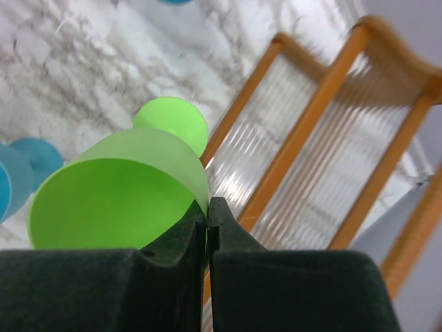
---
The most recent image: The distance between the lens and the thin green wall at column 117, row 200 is 16.9cm.
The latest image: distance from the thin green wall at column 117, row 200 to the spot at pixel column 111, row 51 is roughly 28.5cm
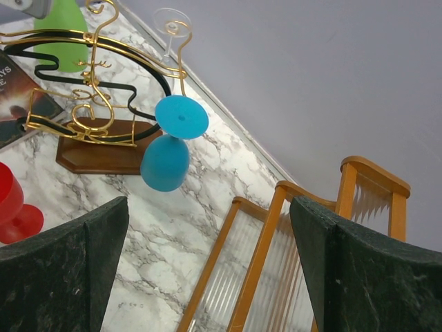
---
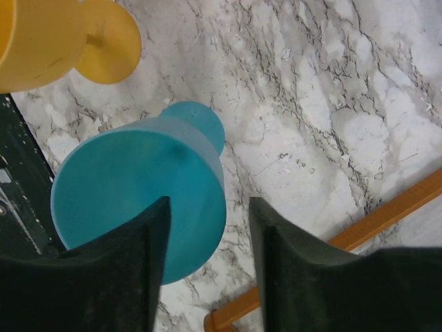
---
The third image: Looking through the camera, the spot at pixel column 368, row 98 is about 26.6cm away.
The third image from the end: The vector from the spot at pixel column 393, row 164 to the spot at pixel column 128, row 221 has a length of 31.6cm.
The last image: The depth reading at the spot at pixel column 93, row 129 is 28.5cm.
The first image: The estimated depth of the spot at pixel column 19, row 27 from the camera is 34.0cm.
